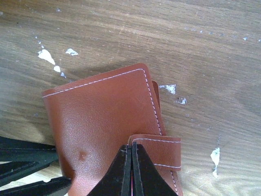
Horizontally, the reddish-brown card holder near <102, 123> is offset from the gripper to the left.
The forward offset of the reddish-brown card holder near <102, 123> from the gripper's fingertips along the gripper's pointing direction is 13 millimetres.
